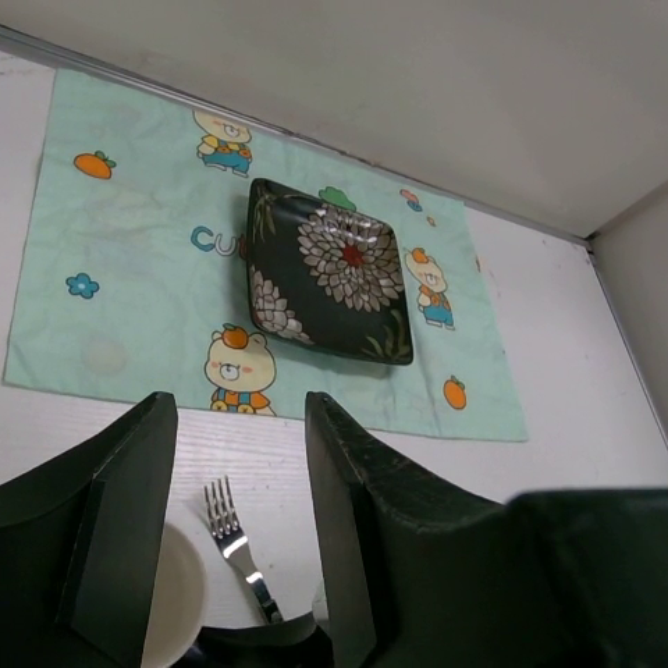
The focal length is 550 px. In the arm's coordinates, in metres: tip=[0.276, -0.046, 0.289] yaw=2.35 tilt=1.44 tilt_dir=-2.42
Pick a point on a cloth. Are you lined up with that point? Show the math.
Cloth: at (132, 309)
Spot straight below the gripper: (73, 557)
Offset right in the image ≈ 0.014 m
Offset up in the image ≈ 0.202 m
Image right, in the arm's axes = (cos(yaw), sin(yaw)) = (cos(2.35), sin(2.35)) = (-0.703, 0.711)
Image up, in the arm's axes = (-sin(yaw), cos(yaw)) = (-0.711, -0.703)
Move = offset right × image right + offset up × image up = 0.014 × (-0.703, 0.711) + 0.202 × (-0.711, -0.703) = (-0.153, -0.132) m
New position = tip + move = (0.276, -0.046) + (-0.153, -0.132) = (0.123, -0.178) m
Distance to move = √((-0.153)² + (-0.132)²) = 0.202 m
Lined up (within 0.02 m)? 0.202 ≥ 0.02, so no
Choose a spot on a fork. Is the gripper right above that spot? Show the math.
Fork: at (228, 535)
Spot straight below the gripper: (73, 557)
Offset right in the image ≈ 0.113 m
Offset up in the image ≈ 0.025 m
Image right, in the arm's axes = (cos(yaw), sin(yaw)) = (cos(2.35), sin(2.35)) = (-0.703, 0.711)
Image up, in the arm's axes = (-sin(yaw), cos(yaw)) = (-0.711, -0.703)
Move = offset right × image right + offset up × image up = 0.113 × (-0.703, 0.711) + 0.025 × (-0.711, -0.703) = (-0.097, 0.063) m
New position = tip + move = (0.276, -0.046) + (-0.097, 0.063) = (0.179, 0.017) m
Distance to move = √((-0.097)² + 0.063²) = 0.116 m
Lined up (within 0.02 m)? 0.116 ≥ 0.02, so no
